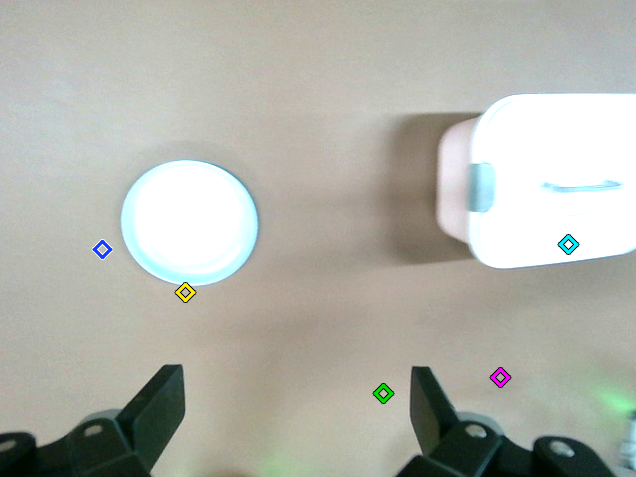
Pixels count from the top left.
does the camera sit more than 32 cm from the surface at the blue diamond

Yes

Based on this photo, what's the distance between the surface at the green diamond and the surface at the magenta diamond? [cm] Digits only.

26.1

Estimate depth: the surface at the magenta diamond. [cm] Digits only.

79.2

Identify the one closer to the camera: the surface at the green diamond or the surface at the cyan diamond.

surface at the cyan diamond

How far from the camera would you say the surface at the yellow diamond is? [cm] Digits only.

60.3

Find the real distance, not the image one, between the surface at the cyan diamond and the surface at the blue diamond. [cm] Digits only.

69.3

